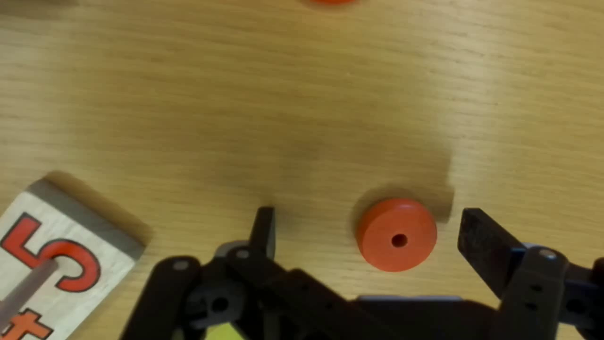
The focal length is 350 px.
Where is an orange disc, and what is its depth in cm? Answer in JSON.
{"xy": [397, 225], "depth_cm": 16.0}
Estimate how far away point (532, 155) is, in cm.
16.3
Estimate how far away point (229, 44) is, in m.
0.136
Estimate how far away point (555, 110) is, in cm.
15.6
